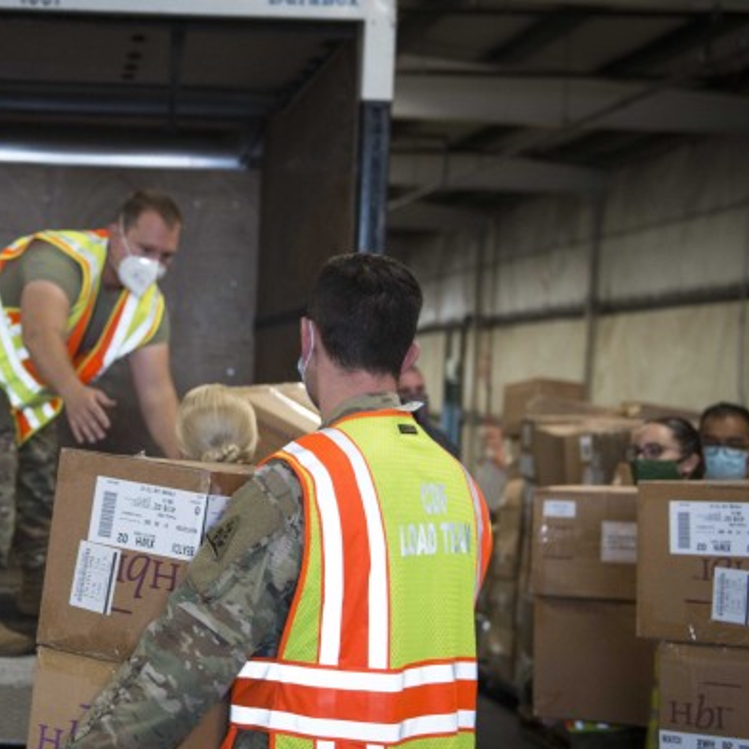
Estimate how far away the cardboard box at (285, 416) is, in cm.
284.6
